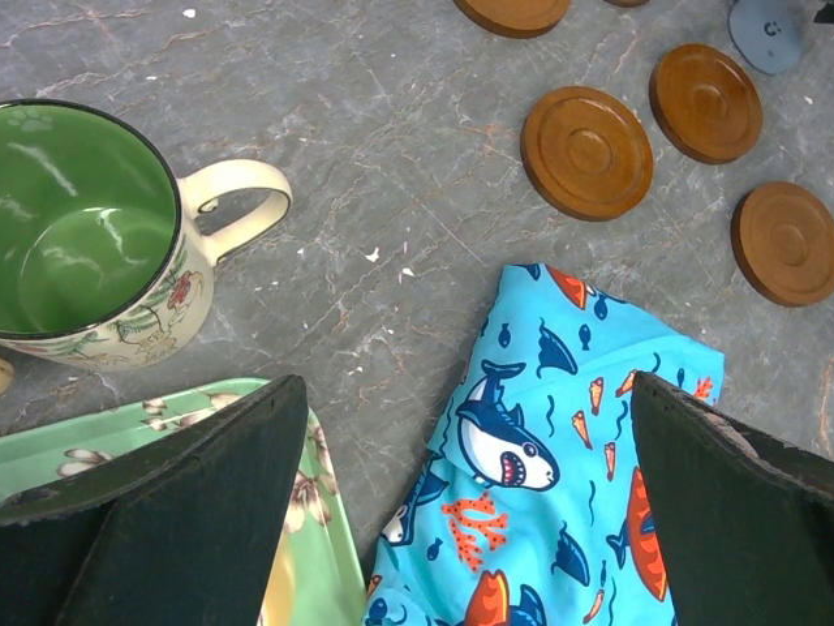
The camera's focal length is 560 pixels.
Operator: How much do the fingers need to go left or right to get in line with the green-lined mug at pixel (63, 254)? In metres, please.
Robot: 0.225 left
Operator: How far are you from the ringed brown wooden coaster at pixel (787, 244)? Measure from the fingertips. In metres, please. Digits only.
Robot: 0.430
Operator: What is the distance that the fingertips are from the orange-brown ringed coaster at pixel (588, 163)? In metres, please. Digits only.
Robot: 0.327
Operator: How far the fingers are from the blue fish-print cloth at pixel (519, 547)? In metres, please. Digits only.
Robot: 0.216
